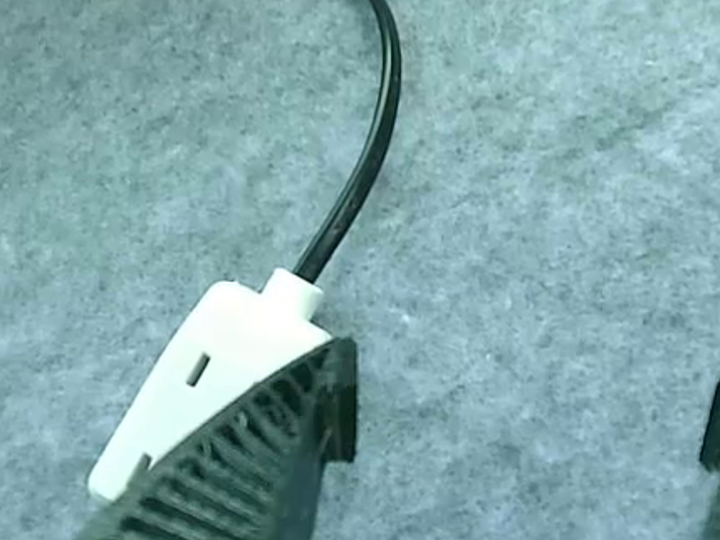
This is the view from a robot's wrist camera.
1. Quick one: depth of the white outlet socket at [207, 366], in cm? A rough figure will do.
15 centimetres
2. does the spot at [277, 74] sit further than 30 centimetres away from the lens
no
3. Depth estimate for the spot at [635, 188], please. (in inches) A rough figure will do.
6 inches
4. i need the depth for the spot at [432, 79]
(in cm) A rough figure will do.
18 centimetres
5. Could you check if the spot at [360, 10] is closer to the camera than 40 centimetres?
yes
